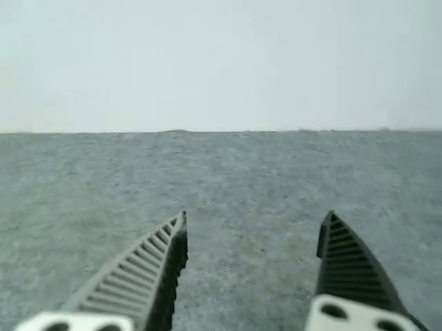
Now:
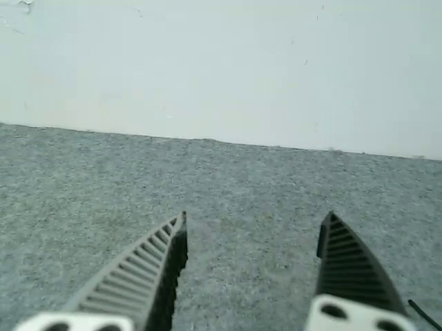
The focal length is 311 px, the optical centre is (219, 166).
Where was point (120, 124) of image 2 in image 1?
[87, 122]
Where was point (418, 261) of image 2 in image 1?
[387, 230]
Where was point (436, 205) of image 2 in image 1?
[403, 175]
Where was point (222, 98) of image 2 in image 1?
[188, 87]
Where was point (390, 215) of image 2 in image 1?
[359, 189]
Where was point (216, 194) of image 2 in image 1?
[190, 184]
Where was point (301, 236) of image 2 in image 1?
[275, 219]
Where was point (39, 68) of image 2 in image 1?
out of view
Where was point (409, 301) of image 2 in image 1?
hidden
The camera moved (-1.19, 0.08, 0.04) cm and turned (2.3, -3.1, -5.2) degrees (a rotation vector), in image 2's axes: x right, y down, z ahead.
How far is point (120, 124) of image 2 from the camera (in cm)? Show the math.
Same point in image 1: (87, 122)
Lens distortion: small
Corrected for the turn = (87, 122) rotated by (-2.3, 3.1, 5.2) degrees = (111, 125)
Parallax in x = 111 - 120 = -9 px, too small to triangulate
Depth ≈ 40.7 cm
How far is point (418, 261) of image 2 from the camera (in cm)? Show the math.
Same point in image 1: (387, 230)
Lens distortion: small
Corrected for the turn = (387, 230) rotated by (-2.3, 3.1, 5.2) degrees = (404, 262)
Parallax in x = 404 - 418 = -14 px
Pixels from centre = 404 - 219 = 185 px
Depth = (focal length * move right - pixels from centre * move ahead) / parallax = (311 * (-1.19) - 185 * 0.04) / (-14) = (-370.09 - 7.4) / (-14) = -377.49 / (-14) = 27.0 cm
